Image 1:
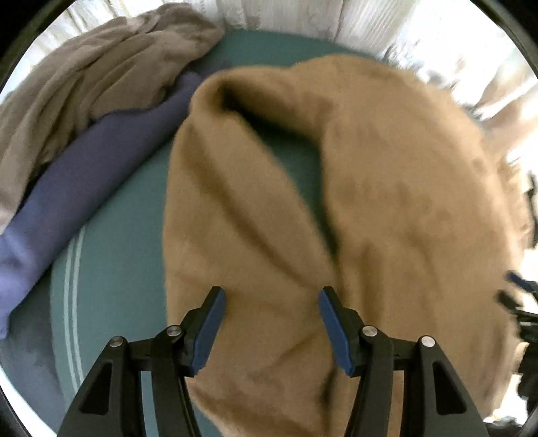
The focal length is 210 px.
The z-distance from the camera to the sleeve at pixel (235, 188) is 0.116m.
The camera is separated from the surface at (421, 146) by 0.168m.
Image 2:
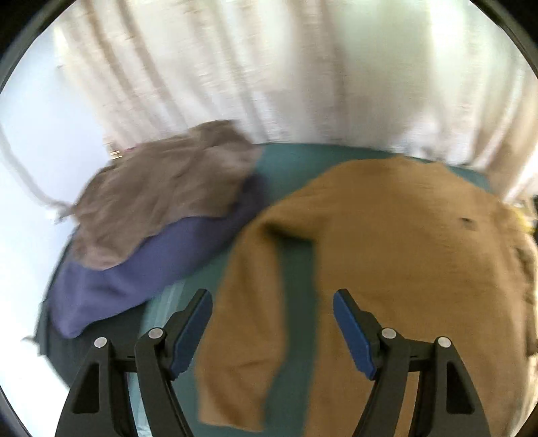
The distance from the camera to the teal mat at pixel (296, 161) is 0.416m.
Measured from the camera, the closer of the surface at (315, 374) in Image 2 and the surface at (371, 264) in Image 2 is the surface at (315, 374) in Image 2.
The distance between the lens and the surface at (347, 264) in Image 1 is 0.127m.
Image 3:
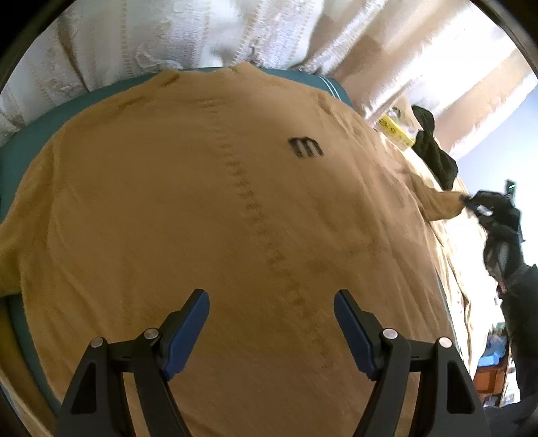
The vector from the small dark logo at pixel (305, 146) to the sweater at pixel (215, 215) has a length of 0.127m.
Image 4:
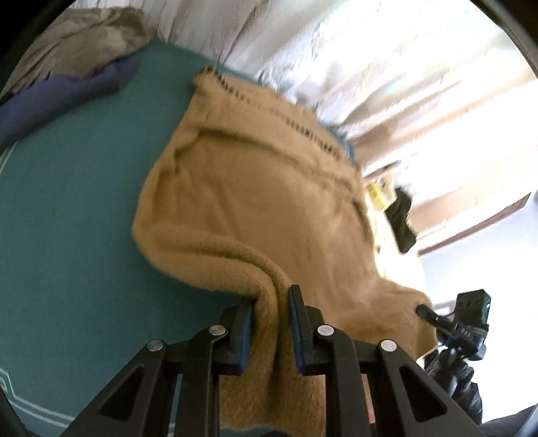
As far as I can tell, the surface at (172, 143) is 0.218m from the camera.
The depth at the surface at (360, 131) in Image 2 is 0.382m.
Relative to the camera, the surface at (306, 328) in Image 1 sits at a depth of 0.111m.
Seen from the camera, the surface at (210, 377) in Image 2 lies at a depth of 0.200m.
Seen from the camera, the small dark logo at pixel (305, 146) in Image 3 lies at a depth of 0.214m.
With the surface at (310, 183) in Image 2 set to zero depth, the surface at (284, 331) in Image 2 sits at -0.131m.
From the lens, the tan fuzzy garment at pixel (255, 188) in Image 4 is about 0.278m away.
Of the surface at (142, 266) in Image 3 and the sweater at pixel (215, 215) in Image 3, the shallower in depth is the surface at (142, 266) in Image 3.
